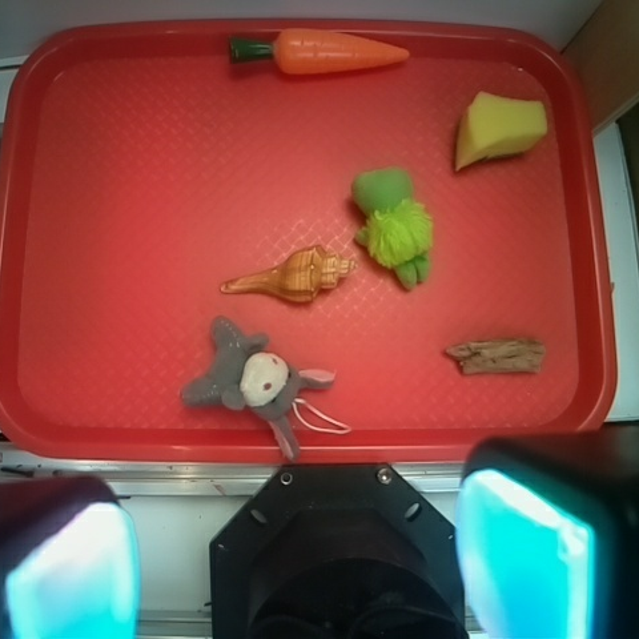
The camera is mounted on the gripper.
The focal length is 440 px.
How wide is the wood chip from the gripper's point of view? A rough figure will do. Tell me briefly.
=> 0.02 m, roughly.
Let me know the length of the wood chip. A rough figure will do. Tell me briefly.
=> Probably 0.06 m.
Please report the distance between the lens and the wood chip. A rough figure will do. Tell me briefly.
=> Maybe 0.28 m.
